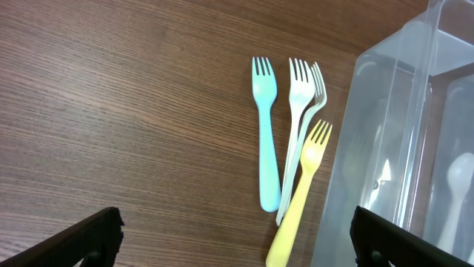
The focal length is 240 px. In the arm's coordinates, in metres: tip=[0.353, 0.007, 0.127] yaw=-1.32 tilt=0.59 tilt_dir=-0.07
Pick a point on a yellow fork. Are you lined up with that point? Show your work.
Yellow fork: pixel (301, 200)
Where the gripper would land: (206, 183)
Offset right in the image ≈ 0.097 m
Offset up in the image ≈ -0.018 m
Image right, in the arm's axes = (cos(yaw), sin(yaw)) = (cos(-1.32), sin(-1.32)) = (0.248, -0.969)
Image up, in the arm's axes = (-sin(yaw), cos(yaw)) = (0.969, 0.248)
Move = offset right × image right + offset up × image up = 0.097 × (0.248, -0.969) + (-0.018) × (0.969, 0.248) = (0.007, -0.098) m
Target = tip + move = (0.353, 0.007) + (0.007, -0.098) = (0.360, -0.091) m
Distance to move = √(0.007² + (-0.098)²) = 0.098 m
Lined up (within 0.02 m)? 0.098 ≥ 0.02, so no
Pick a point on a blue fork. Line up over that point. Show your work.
Blue fork: pixel (264, 141)
Where the gripper would land: (206, 183)
Offset right in the image ≈ 0.057 m
Offset up in the image ≈ 0.042 m
Image right, in the arm's axes = (cos(yaw), sin(yaw)) = (cos(-1.32), sin(-1.32)) = (0.248, -0.969)
Image up, in the arm's axes = (-sin(yaw), cos(yaw)) = (0.969, 0.248)
Move = offset right × image right + offset up × image up = 0.057 × (0.248, -0.969) + 0.042 × (0.969, 0.248) = (0.055, -0.045) m
Target = tip + move = (0.353, 0.007) + (0.055, -0.045) = (0.408, -0.038) m
Distance to move = √(0.055² + (-0.045)²) = 0.071 m
Lined up before the move (within 0.02 m)? 0.071 ≥ 0.02, so no
